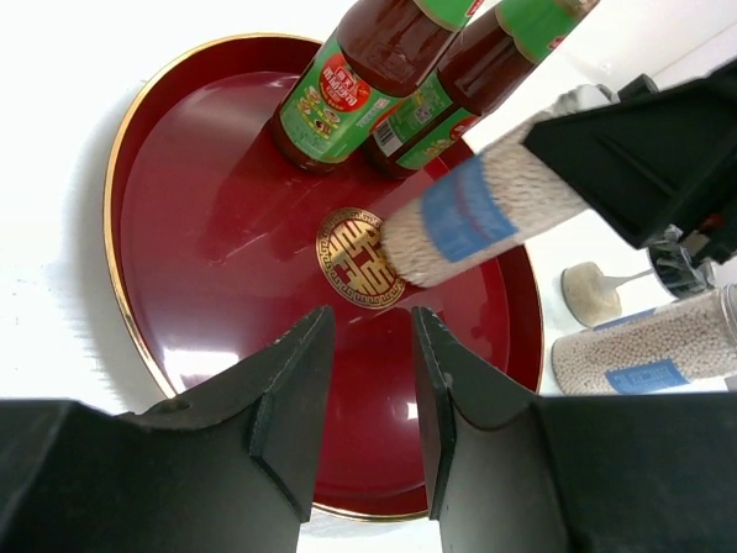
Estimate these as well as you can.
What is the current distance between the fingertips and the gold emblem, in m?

0.153 meters away.

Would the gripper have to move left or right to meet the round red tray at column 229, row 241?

That's left.

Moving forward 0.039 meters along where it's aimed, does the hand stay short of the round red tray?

Yes.

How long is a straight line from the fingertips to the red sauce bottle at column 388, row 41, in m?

That's about 0.146 meters.

